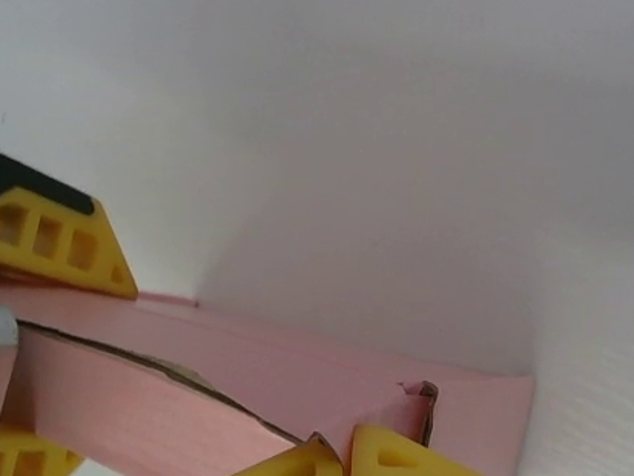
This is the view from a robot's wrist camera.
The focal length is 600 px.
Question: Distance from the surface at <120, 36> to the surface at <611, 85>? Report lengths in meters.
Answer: Around 0.244 meters.

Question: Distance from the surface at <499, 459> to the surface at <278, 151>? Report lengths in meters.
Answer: Around 0.150 meters.

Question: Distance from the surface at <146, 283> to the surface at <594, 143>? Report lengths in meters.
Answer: Around 0.202 meters.

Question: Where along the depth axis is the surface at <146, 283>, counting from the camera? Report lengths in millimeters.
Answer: Around 285 millimeters.

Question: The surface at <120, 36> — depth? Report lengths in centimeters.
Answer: Around 32.0 centimeters.

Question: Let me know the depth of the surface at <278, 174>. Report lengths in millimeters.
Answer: Around 256 millimeters.

